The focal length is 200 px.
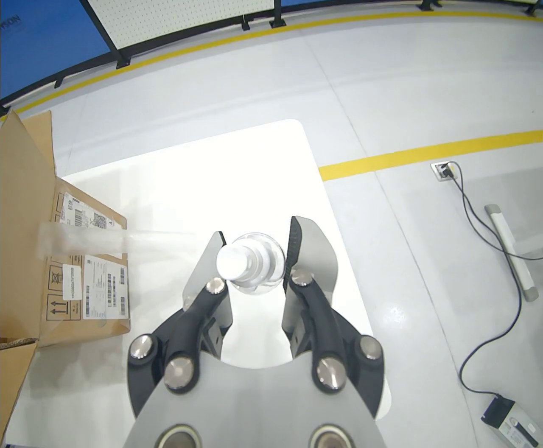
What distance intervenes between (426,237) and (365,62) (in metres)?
1.438

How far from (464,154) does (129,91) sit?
241.8 cm

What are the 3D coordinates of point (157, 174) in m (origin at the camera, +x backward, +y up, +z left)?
(-0.466, 0.122, 0.249)

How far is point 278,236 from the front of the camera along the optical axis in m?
0.391

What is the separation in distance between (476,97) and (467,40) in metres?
0.830

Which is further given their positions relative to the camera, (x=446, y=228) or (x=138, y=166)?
(x=446, y=228)

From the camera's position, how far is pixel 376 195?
3.520 ft

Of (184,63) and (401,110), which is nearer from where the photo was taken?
(401,110)

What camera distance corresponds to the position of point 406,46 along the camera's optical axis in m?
1.524

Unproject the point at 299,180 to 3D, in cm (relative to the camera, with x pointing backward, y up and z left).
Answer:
(-42.5, 9.7, -7.1)

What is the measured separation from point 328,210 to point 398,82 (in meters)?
1.655

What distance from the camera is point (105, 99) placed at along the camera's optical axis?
156.6cm

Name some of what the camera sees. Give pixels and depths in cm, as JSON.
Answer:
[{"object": "white cap", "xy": [250, 265], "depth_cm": 9.0}]

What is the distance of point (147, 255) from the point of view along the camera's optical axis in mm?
407

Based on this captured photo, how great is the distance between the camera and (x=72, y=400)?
1.085 feet

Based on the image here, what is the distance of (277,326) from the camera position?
341 mm

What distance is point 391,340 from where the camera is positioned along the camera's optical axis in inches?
32.79
